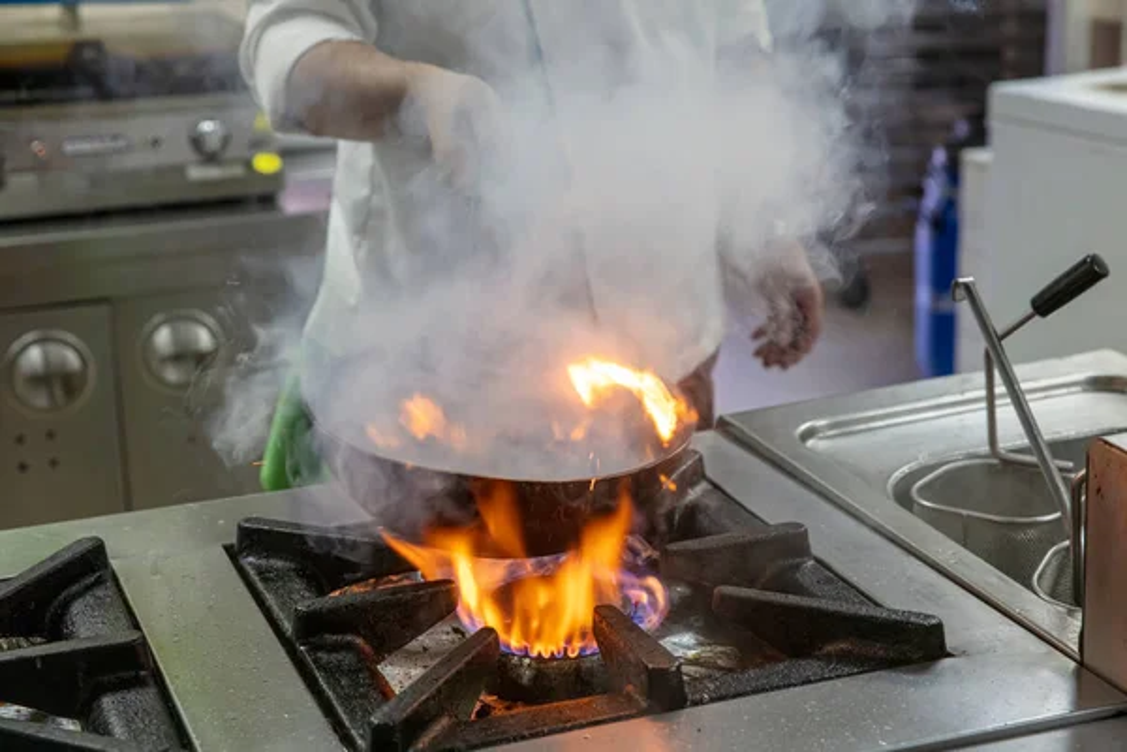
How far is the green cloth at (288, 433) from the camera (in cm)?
168.1
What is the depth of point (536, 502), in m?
1.080
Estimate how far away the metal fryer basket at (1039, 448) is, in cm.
126.6
